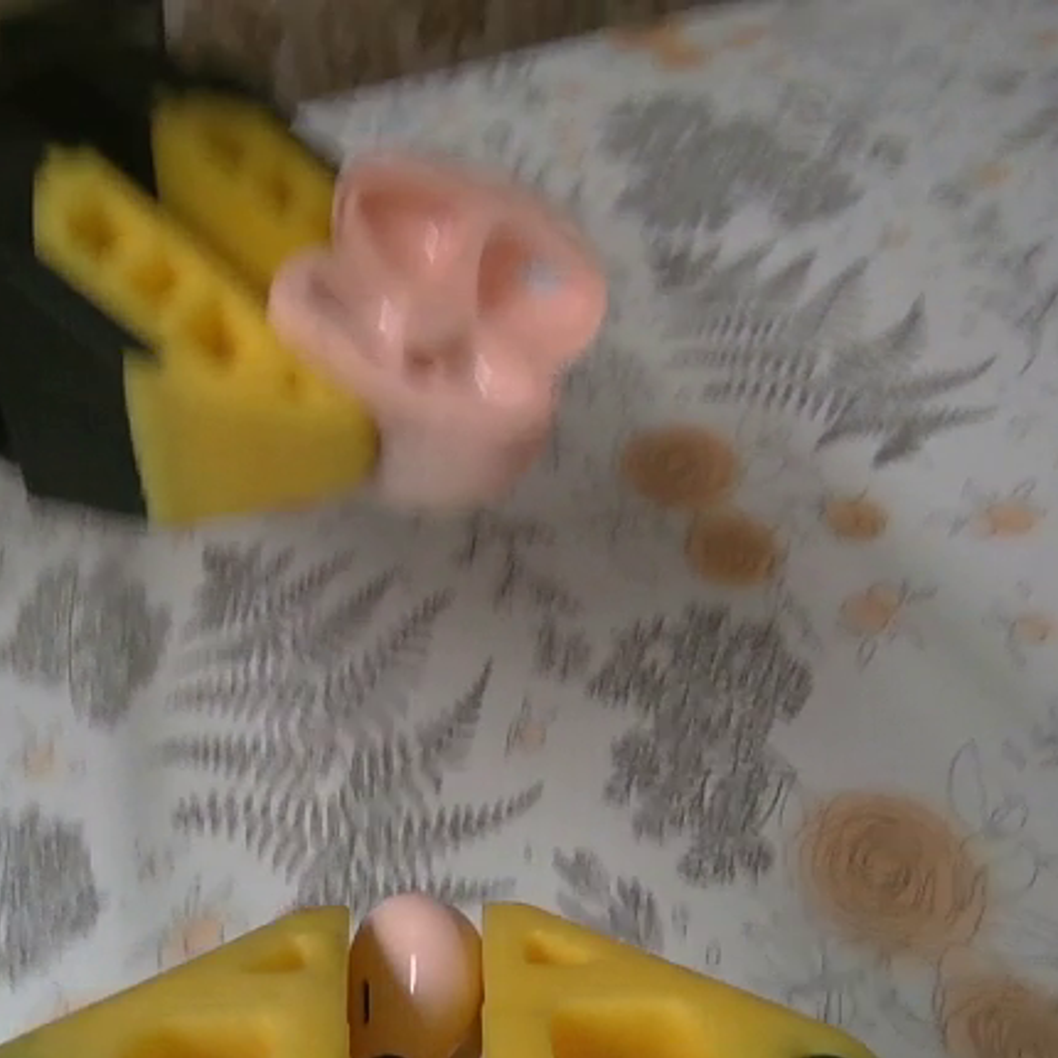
1. Which one is closer to the lens, the pink earbud or the held pink case, in this image?
Should be the pink earbud.
2. Tell me how wide the held pink case is.
About 1.8 inches, judging by the image.
